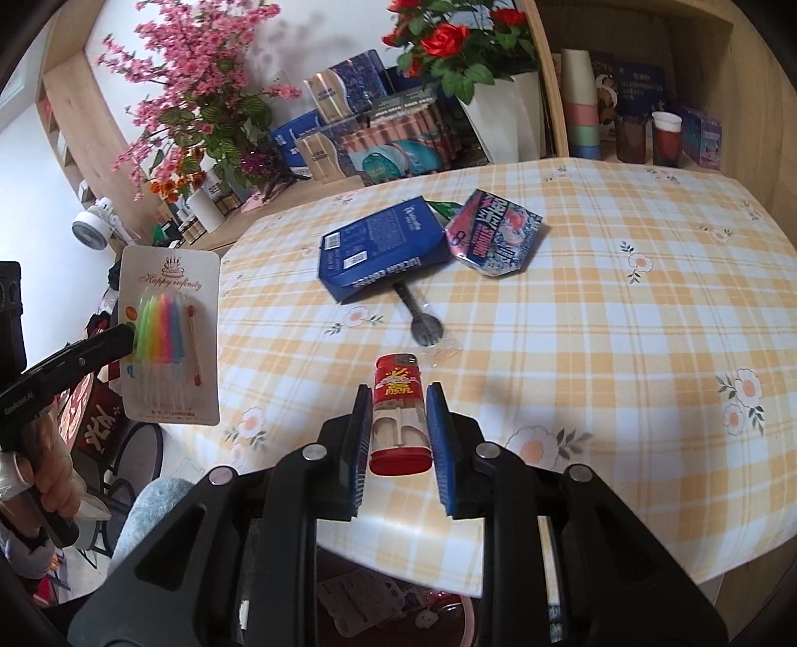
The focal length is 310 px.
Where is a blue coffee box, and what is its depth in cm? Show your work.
Pixel: (384, 249)
Endpoints: (317, 275), (441, 225)
Size in the image = sqrt((441 - 317)^2 + (275 - 225)^2) = 134 px
Actual size ≈ 15.0 cm
Distance from the camera = focal length * actual size / size in the image = 310 * 15.0 / 134 = 34.7 cm
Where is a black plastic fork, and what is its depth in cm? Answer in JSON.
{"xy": [422, 324], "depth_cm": 29.5}
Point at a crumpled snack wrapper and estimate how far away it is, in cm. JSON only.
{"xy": [493, 234], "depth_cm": 31.1}
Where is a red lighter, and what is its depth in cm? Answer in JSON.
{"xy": [399, 413], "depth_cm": 12.6}
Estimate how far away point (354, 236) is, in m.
0.39
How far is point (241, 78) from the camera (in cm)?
66.8
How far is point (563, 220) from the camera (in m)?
0.33
